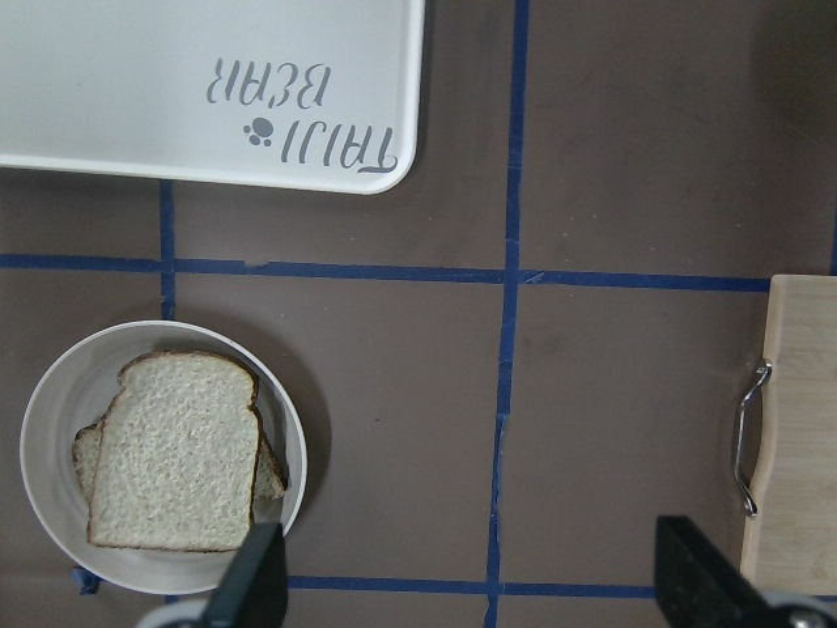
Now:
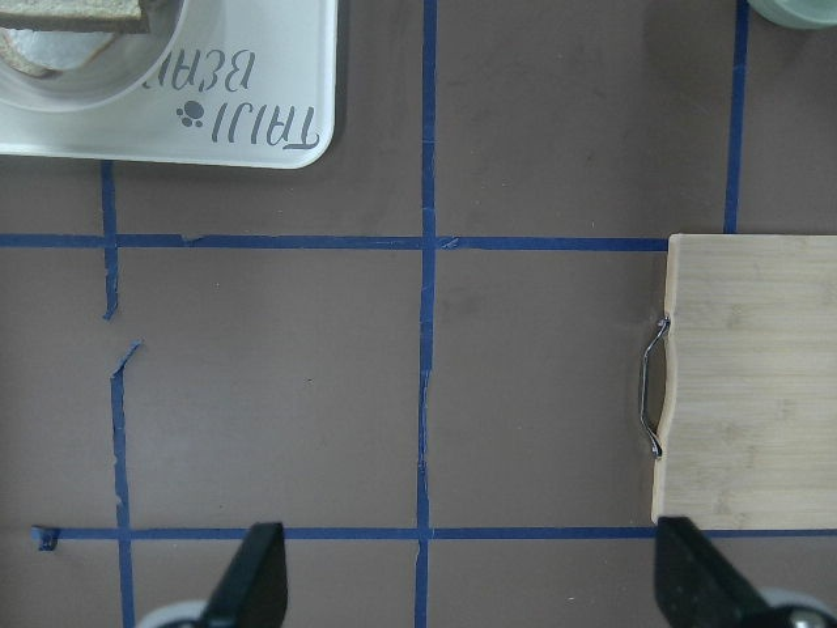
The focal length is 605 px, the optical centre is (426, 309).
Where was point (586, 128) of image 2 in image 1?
[686, 157]
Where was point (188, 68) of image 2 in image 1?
[258, 82]
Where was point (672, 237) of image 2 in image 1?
[776, 278]
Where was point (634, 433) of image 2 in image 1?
[726, 488]
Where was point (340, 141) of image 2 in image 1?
[420, 166]
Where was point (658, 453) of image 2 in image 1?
[752, 510]
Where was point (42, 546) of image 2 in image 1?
[84, 589]
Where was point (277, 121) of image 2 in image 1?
[353, 141]
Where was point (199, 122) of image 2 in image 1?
[268, 141]
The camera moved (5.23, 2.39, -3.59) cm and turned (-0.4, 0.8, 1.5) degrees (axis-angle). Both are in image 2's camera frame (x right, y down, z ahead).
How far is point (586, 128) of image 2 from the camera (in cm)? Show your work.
Same point in image 1: (686, 157)
Lens distortion: small
With the camera's turn undone = (686, 157) rotated by (0.4, -0.8, -1.5) degrees = (672, 147)
Parallax in x = 672 - 586 = 86 px
Pixels from centre = 672 - 426 = 246 px
Depth = (focal length * move right - pixels from centre * move ahead) / parallax = (605 * 5.23 - 246 * (-3.59)) / 86 = (3164.15 - (-883.14)) / 86 = 4047.29 / 86 = 47.1 cm
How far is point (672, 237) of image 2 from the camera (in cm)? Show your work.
Same point in image 1: (776, 278)
Lens distortion: small
With the camera's turn undone = (776, 278) rotated by (0.4, -0.8, -1.5) degrees = (764, 265)
Parallax in x = 764 - 672 = 92 px
Pixels from centre = 764 - 426 = 338 px
Depth = (focal length * move right - pixels from centre * move ahead) / parallax = (605 * 5.23 - 338 * (-3.59)) / 92 = (3164.15 - (-1213.42)) / 92 = 4377.57 / 92 = 47.6 cm
